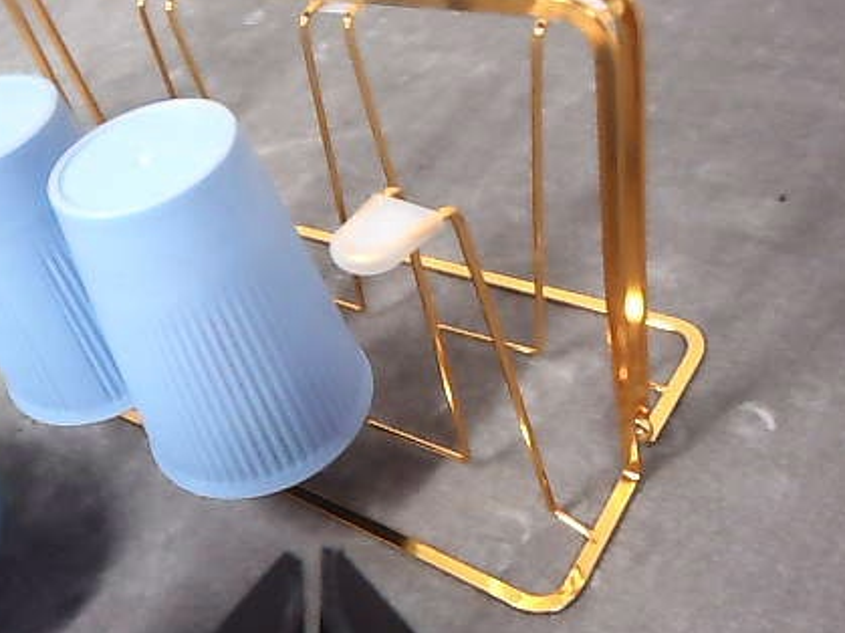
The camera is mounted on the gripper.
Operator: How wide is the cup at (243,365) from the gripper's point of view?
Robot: About 6.5 centimeters
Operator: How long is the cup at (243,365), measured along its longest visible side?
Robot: About 12.6 centimeters
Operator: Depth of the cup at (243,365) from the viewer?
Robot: About 26.7 centimeters
